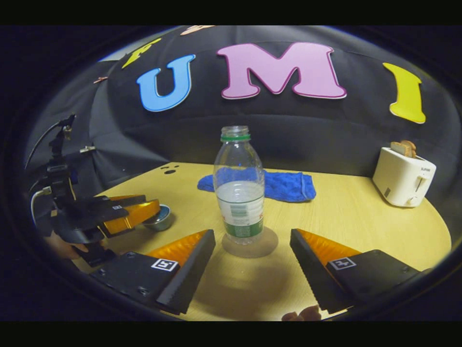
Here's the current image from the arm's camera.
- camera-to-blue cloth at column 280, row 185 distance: 40 centimetres
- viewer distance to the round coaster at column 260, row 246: 22 centimetres
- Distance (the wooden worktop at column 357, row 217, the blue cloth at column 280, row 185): 24 centimetres
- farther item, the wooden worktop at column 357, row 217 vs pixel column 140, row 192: pixel column 140, row 192
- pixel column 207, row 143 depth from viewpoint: 61 centimetres
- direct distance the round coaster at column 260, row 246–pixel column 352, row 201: 29 centimetres
